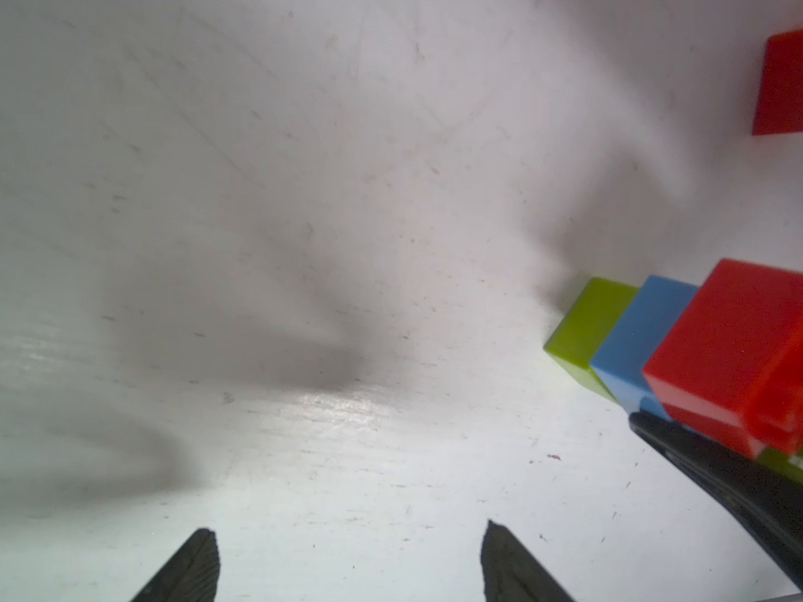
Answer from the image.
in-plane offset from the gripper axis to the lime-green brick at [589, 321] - 8.4 cm to the right, 3.1 cm up
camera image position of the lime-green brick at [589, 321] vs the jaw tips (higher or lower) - higher
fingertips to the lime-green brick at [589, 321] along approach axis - 5.8 cm
